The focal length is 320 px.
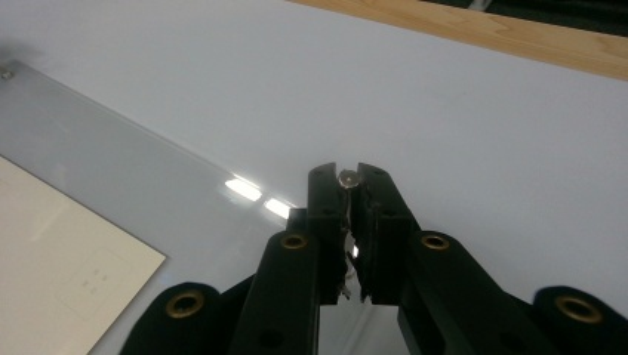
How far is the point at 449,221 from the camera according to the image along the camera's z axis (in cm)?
14.9

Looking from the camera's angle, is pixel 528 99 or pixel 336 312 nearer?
pixel 336 312

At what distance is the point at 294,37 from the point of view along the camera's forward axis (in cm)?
25.5

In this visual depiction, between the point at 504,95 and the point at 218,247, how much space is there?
18.6cm

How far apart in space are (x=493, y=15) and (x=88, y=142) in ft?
1.10

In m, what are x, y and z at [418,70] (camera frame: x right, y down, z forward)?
(0.071, -0.072, 0.217)

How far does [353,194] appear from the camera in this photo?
0.09 meters

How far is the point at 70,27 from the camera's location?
0.30m

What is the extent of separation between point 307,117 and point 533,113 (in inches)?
5.19

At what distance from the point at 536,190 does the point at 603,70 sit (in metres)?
0.15

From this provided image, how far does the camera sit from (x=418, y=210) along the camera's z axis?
0.506 ft

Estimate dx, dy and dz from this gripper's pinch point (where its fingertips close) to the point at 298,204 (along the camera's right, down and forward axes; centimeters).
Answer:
(-1.6, 0.7, 4.9)

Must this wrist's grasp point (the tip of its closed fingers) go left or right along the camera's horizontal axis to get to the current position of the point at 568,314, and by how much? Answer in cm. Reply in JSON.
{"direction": "right", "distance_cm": 3.4}

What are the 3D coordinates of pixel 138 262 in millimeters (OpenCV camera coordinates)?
(-81, 40, 148)

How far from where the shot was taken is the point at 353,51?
0.776ft

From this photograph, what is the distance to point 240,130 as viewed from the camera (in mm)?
197

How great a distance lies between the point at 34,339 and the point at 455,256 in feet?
0.55

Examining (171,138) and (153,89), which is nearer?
(171,138)

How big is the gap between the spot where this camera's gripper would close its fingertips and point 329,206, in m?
0.03

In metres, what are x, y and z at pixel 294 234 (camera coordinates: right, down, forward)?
(-0.005, 0.014, 0.076)

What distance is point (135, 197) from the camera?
172 millimetres

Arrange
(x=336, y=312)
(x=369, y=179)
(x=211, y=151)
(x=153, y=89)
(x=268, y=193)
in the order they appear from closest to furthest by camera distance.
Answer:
(x=369, y=179)
(x=336, y=312)
(x=268, y=193)
(x=211, y=151)
(x=153, y=89)

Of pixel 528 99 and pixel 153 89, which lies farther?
pixel 153 89

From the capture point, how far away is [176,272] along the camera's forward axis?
0.14 m

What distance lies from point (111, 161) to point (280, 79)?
119 mm

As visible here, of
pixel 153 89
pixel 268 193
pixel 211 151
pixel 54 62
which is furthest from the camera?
pixel 54 62

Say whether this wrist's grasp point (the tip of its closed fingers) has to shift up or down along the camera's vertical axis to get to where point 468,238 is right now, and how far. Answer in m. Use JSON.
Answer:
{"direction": "down", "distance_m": 0.021}
